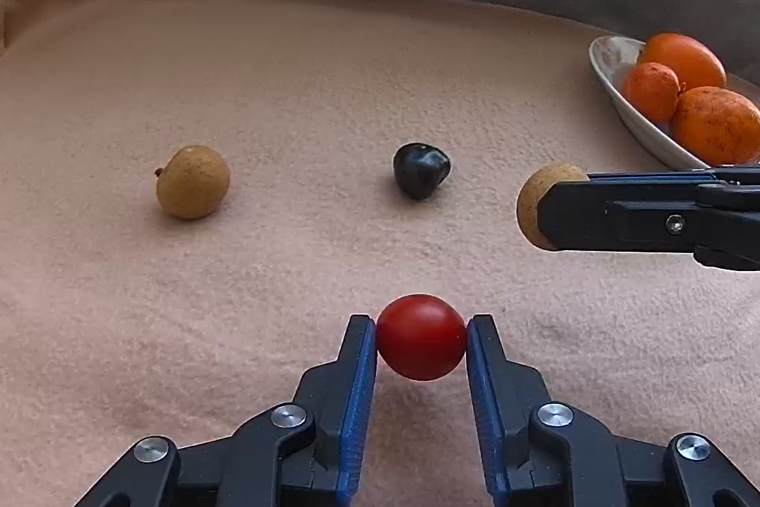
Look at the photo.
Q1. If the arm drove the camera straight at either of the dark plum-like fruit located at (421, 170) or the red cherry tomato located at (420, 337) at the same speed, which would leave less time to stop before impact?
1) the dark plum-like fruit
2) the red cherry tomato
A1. 2)

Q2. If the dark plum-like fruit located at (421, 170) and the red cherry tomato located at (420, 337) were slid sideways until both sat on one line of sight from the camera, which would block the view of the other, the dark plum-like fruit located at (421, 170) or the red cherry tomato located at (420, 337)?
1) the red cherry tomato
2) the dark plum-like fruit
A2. 1)

